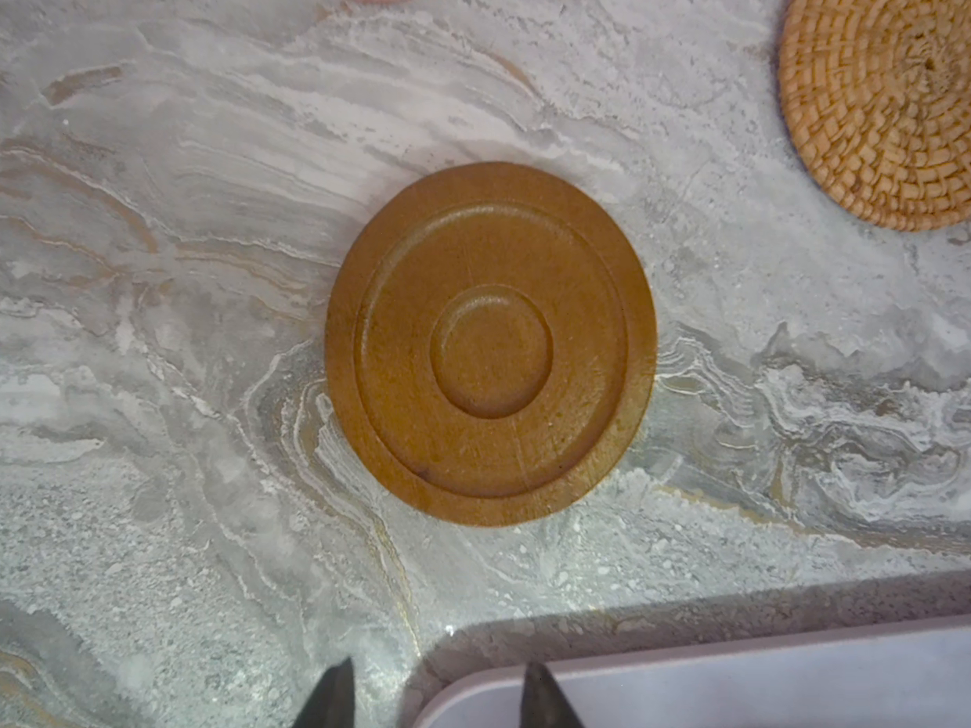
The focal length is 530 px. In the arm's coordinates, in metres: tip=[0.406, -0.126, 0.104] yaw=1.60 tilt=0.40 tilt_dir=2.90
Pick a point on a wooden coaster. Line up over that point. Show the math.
Wooden coaster: pixel (493, 329)
Where the gripper would land: (410, 522)
Gap right in the picture ≈ 0.029 m
Gap up in the picture ≈ 0.062 m
Picture right, in the arm's axes = (cos(yaw), sin(yaw)) = (cos(1.60), sin(1.60)) = (-0.029, 1.000)
Picture up, in the arm's axes = (-sin(yaw), cos(yaw)) = (-1.000, -0.029)
Move = gap right * picture right + gap up * picture up = 0.029 * (-0.029, 1.000) + 0.062 * (-1.000, -0.029) = (-0.063, 0.027) m
Target = tip + move = (0.406, -0.126) + (-0.063, 0.027) = (0.343, -0.099) m
Length of the move = sqrt((-0.063)^2 + 0.027^2) = 0.069 m
Lined up before moving (within 0.02 m)? 0.069 >= 0.02, so no
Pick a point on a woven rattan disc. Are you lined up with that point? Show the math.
Woven rattan disc: pixel (926, 25)
Where the gripper would land: (410, 522)
Gap right in the picture ≈ 0.179 m
Gap up in the picture ≈ 0.159 m
Picture right, in the arm's axes = (cos(yaw), sin(yaw)) = (cos(1.60), sin(1.60)) = (-0.029, 1.000)
Picture up, in the arm's axes = (-sin(yaw), cos(yaw)) = (-1.000, -0.029)
Move = gap right * picture right + gap up * picture up = 0.179 * (-0.029, 1.000) + 0.159 * (-1.000, -0.029) = (-0.164, 0.174) m
Target = tip + move = (0.406, -0.126) + (-0.164, 0.174) = (0.242, 0.048) m
Length of the move = sqrt((-0.164)^2 + 0.174^2) = 0.239 m
Lined up (within 0.02 m)? 0.239 >= 0.02, so no
